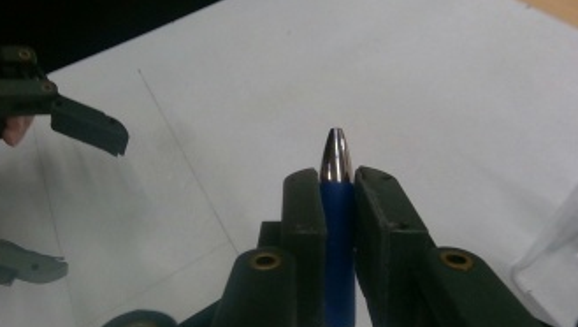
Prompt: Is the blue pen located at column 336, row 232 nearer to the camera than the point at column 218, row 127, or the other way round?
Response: The blue pen located at column 336, row 232

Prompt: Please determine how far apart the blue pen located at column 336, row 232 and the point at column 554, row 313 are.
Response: 14.6 centimetres

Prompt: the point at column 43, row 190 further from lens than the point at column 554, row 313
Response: Yes

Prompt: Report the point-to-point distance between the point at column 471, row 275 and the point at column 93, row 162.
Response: 27.6 centimetres

